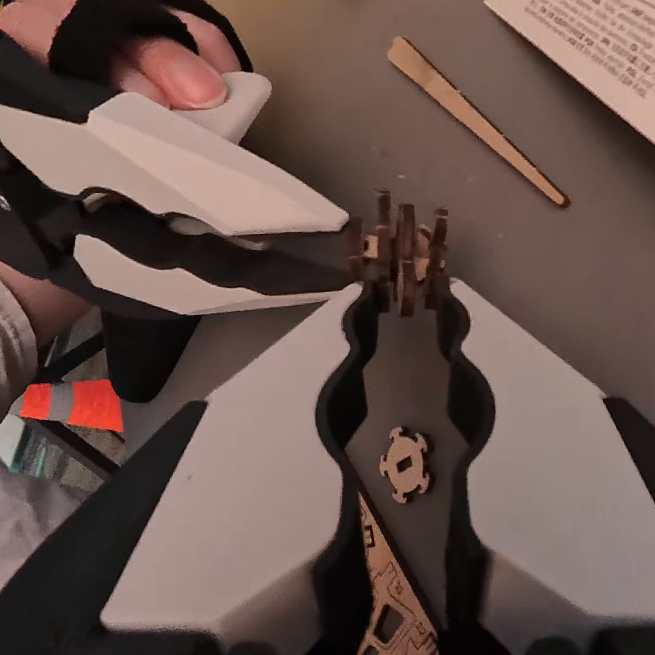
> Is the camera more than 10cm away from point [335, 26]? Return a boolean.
true
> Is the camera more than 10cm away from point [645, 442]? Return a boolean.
false
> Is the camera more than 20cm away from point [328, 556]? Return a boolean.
false
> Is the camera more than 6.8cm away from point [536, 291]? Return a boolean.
true
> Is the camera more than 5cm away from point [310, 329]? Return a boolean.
true
